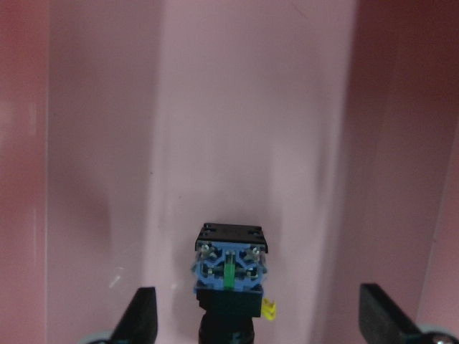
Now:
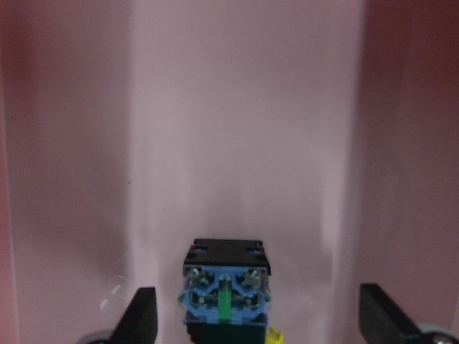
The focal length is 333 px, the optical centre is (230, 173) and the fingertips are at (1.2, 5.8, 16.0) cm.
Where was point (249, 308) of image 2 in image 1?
[249, 278]
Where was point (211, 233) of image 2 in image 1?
[219, 219]
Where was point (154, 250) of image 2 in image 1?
[169, 232]
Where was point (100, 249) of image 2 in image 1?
[121, 231]
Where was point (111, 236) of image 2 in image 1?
[132, 220]
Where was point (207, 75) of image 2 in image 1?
[222, 85]
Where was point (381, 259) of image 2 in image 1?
[362, 247]
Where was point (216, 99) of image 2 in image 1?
[229, 105]
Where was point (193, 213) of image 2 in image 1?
[205, 201]
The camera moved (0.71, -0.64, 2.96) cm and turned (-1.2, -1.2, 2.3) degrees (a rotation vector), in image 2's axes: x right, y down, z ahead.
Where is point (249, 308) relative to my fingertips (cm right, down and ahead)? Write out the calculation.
Same point in image 1: (249, 278)
Lens distortion: small
Corrected for the turn = (249, 278) rotated by (1.2, 1.2, -2.3) degrees = (260, 270)
Shift in y = 270 - 308 = -38 px
Pixels from centre = 270 - 173 = 97 px
Depth = (focal length × move down - pixels from centre × move ahead) / shift = (333 × (-0.64) - 97 × 2.96) / (-38) = (-213.12 - 287.12) / (-38) = -500.24 / (-38) = 13.2 cm
Right of the camera = (x - centre x) × depth / focal length = (249 - 230) × 13.2 / 333 = 0.8 cm
Down from the camera = (y - centre y) × depth / focal length = (308 - 173) × 13.2 / 333 = 5.4 cm
From the fingertips = (right, down, depth) - fingertips = (0.8, 5.4, 13.2) - (1.2, 5.8, 16.0) = (-0.4, -0.4, -2.8) cm
Between the fingers? maybe
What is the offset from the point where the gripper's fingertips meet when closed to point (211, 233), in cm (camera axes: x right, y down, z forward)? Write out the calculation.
Same point in image 1: (219, 219)
Lens distortion: small
Corrected for the turn = (219, 219) rotated by (1.2, 1.2, -2.3) degrees = (228, 212)
Shift in y = 212 - 233 = -21 px
Pixels from centre = 212 - 173 = 39 px
Depth = (focal length × move down - pixels from centre × move ahead) / shift = (333 × (-0.64) - 39 × 2.96) / (-21) = (-213.12 - 115.44) / (-21) = -328.56 / (-21) = 15.6 cm
Right of the camera = (x - centre x) × depth / focal length = (211 - 230) × 15.6 / 333 = -0.9 cm
Down from the camera = (y - centre y) × depth / focal length = (233 - 173) × 15.6 / 333 = 2.8 cm
From the fingertips = (right, down, depth) - fingertips = (-0.9, 2.8, 15.6) - (1.2, 5.8, 16.0) = (-2.1, -3.0, -0.4) cm
Between the fingers? no
